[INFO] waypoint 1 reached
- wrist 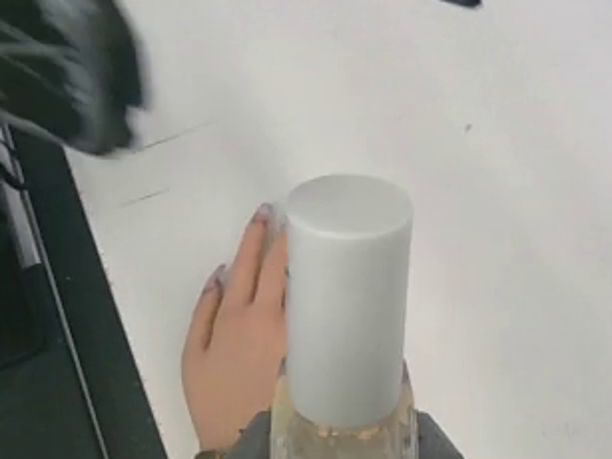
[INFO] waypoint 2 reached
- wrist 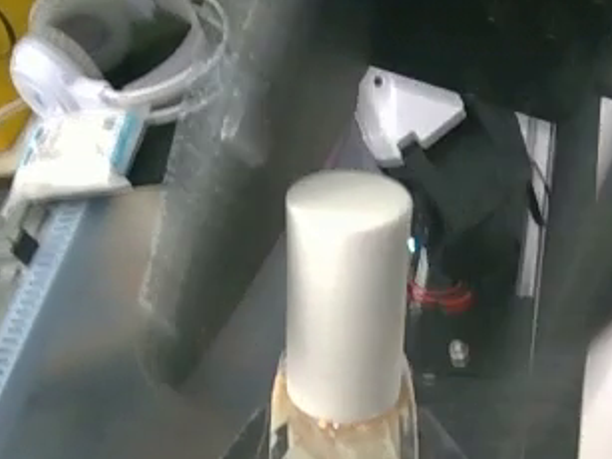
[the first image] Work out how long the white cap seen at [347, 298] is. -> 0.035 m
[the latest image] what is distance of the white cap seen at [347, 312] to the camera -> 0.099 m
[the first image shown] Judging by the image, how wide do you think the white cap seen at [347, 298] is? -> 0.015 m
